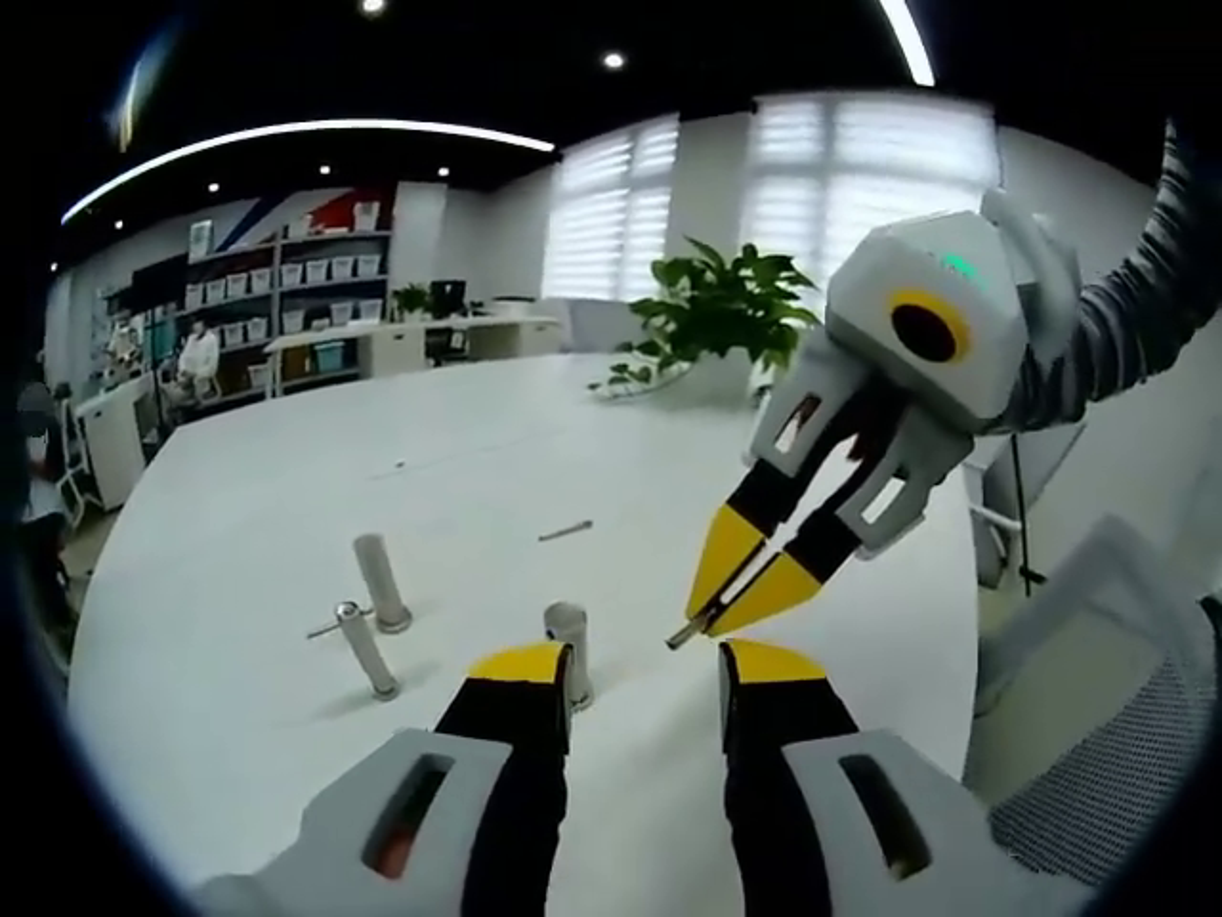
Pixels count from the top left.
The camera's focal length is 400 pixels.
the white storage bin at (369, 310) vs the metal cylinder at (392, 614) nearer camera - The metal cylinder
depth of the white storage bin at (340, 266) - 327.5 centimetres
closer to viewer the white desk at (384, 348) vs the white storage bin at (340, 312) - The white desk
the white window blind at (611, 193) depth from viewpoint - 321.4 centimetres
